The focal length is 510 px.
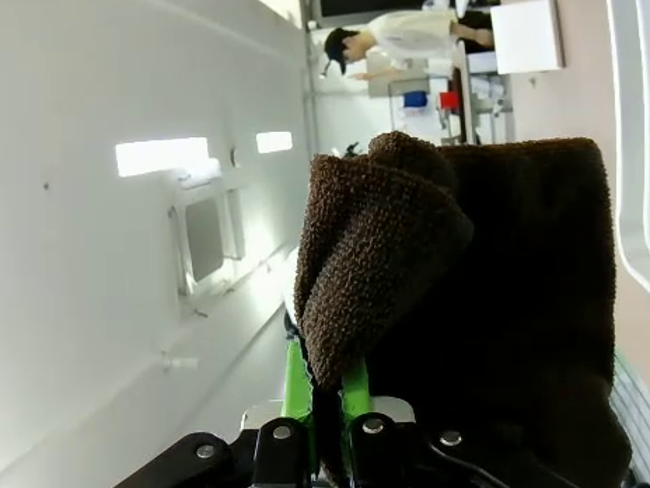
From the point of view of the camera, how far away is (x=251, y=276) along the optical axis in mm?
4174

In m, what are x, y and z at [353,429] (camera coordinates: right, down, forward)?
(0.006, 0.038, 0.099)

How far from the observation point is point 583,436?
0.445ft

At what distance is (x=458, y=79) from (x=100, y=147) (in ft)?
5.965

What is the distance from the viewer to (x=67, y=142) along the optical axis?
7.045 ft

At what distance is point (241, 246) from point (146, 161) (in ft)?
4.440

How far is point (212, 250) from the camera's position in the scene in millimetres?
3521

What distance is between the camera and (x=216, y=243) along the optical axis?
359.2cm

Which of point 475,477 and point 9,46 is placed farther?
point 9,46

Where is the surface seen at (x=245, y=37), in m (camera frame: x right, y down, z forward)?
(-0.717, -1.883, 4.382)

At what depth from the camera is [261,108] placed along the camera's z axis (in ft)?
15.352

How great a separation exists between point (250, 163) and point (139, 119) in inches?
65.21

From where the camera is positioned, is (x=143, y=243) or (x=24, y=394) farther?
(x=143, y=243)

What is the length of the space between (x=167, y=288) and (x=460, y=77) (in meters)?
2.005

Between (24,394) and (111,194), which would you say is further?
(111,194)

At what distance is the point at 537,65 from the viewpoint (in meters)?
0.686

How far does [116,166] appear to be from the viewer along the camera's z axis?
8.232 feet

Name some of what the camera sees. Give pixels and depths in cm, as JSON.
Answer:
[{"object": "dark cloth", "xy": [476, 278], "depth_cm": 14.2}]
